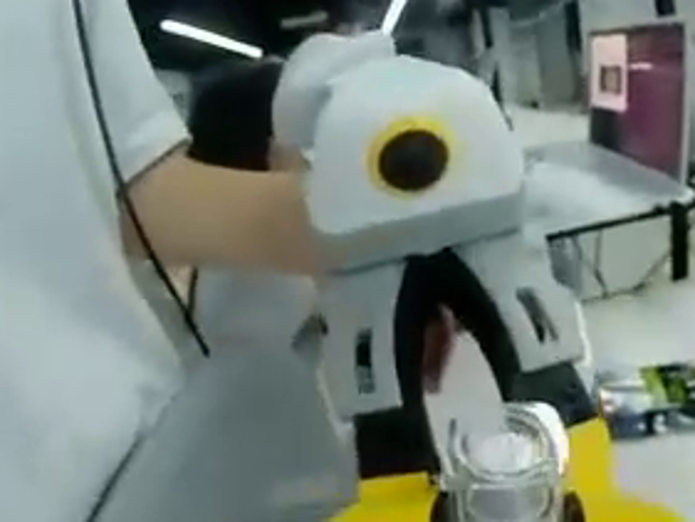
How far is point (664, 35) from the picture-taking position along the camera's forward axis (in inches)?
22.50

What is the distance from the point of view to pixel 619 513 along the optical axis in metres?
0.083

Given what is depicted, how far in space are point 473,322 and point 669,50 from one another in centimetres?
61.4

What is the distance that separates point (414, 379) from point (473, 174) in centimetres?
7.1

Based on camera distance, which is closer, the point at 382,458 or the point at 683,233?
the point at 382,458

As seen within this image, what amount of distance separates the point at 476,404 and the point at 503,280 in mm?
378

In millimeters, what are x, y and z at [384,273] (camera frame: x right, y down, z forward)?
(14, 5, 194)

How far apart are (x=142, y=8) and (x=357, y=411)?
19.711ft

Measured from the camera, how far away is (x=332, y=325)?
7.29 inches

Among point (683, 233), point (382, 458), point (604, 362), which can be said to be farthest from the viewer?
point (683, 233)

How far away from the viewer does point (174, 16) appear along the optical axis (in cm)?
497.4

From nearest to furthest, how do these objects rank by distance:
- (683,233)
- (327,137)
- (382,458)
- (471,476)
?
1. (471,476)
2. (382,458)
3. (327,137)
4. (683,233)

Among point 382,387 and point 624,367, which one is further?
point 624,367

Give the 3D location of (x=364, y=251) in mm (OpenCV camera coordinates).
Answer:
(6, -3, 187)

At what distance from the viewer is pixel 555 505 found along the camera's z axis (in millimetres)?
95

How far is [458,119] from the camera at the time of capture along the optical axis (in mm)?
155

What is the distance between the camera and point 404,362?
0.174 metres

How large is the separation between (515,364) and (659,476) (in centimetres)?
30.7

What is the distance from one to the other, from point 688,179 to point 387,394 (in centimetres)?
62.8

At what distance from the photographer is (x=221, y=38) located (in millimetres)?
4996

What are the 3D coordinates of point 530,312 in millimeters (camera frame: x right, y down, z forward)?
(60, 17, 165)

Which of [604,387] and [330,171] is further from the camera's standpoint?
[604,387]

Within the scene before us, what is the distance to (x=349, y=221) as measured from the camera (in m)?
0.178
